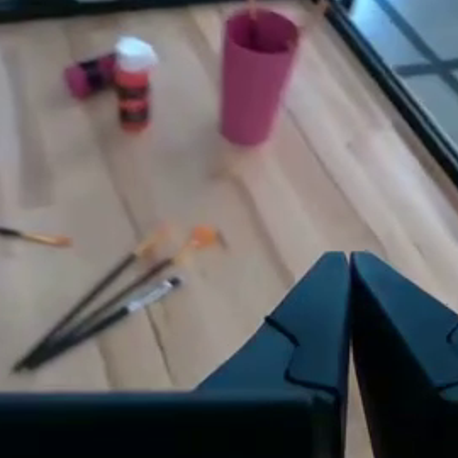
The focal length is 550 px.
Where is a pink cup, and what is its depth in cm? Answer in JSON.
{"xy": [256, 77], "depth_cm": 52.4}
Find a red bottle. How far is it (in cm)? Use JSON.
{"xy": [131, 85], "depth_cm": 53.5}
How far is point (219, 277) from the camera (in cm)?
49.4
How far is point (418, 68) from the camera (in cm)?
228.4
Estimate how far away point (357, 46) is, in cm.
75.2
